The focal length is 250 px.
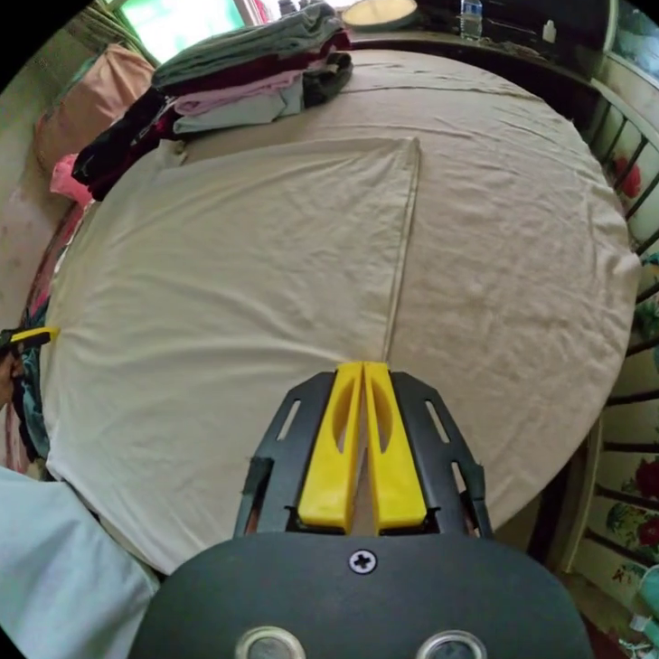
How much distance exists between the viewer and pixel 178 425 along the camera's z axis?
0.243 meters

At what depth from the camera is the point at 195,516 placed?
0.666ft

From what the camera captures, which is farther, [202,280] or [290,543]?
[202,280]

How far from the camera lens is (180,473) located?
0.734ft

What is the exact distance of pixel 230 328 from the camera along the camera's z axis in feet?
0.864

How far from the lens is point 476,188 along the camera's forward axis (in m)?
0.257

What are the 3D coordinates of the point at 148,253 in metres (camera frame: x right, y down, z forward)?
(-0.307, -0.137, 0.369)

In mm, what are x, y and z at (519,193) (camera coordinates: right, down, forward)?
(231, -183, 242)

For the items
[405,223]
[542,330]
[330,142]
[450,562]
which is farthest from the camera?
[330,142]

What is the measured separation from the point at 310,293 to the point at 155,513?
32.0 centimetres

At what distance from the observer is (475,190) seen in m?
0.257

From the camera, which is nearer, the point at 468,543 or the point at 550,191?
the point at 468,543

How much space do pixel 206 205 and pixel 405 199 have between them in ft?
0.986

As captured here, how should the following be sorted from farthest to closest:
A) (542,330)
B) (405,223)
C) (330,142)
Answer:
(330,142)
(405,223)
(542,330)

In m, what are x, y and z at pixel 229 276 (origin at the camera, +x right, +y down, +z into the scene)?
(-0.119, -0.065, 0.291)

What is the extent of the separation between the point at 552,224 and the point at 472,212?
0.107 meters

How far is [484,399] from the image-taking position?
0.179m

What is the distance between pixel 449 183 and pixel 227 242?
289 millimetres

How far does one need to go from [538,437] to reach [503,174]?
32.5 centimetres

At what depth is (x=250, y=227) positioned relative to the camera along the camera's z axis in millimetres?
312

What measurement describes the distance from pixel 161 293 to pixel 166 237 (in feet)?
0.378

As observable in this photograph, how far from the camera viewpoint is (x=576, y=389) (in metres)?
0.157

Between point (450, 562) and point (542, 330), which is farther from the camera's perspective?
point (542, 330)
